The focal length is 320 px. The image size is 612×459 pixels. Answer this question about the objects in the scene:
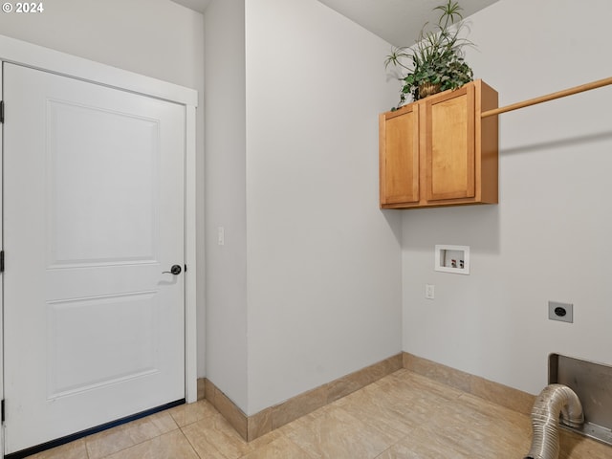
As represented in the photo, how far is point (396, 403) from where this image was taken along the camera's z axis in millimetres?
2154

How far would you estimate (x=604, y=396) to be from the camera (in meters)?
1.72

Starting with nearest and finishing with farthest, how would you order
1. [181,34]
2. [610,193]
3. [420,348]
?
[610,193] → [181,34] → [420,348]

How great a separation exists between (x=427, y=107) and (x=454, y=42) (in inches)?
23.7

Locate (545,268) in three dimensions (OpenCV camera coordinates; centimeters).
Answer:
(148, 24, 197)

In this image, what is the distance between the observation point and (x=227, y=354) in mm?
1998

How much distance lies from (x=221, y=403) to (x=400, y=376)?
4.62ft

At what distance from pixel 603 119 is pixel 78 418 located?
3.40 meters

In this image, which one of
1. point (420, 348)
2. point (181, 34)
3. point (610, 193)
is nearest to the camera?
point (610, 193)

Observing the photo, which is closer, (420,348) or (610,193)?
(610,193)

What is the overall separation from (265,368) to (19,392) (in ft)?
4.20

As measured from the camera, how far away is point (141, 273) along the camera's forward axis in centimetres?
203

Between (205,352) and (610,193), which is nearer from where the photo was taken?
(610,193)

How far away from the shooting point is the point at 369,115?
97.3 inches

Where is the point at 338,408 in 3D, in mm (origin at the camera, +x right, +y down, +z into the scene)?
(211, 1181, 2094)

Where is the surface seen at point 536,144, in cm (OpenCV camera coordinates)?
(145, -53, 200)

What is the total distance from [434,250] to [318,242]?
3.34 ft

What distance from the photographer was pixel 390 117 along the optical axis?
2.43 metres

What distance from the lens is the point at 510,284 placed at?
6.96 ft

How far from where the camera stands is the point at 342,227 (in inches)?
90.2

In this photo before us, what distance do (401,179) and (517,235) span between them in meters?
0.85

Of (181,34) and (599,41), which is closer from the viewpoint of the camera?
(599,41)

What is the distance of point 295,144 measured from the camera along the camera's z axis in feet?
6.59
